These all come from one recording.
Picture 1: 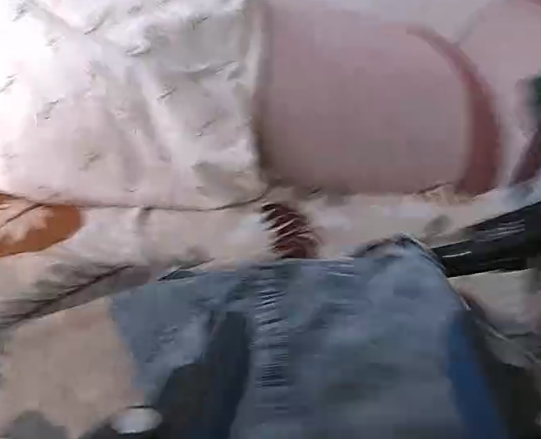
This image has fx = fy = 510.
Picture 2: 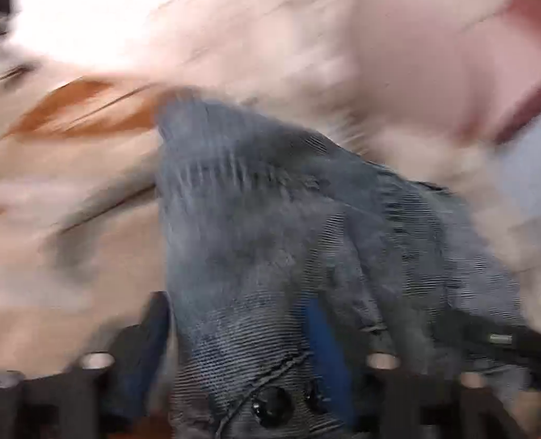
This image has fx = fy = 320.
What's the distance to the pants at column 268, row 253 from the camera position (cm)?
Somewhere near 13 cm.

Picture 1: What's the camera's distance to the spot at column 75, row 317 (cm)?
I'd estimate 33 cm.

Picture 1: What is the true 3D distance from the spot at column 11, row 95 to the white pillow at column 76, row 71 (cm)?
It's about 6 cm.

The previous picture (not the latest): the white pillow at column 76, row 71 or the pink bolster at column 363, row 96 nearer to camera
the white pillow

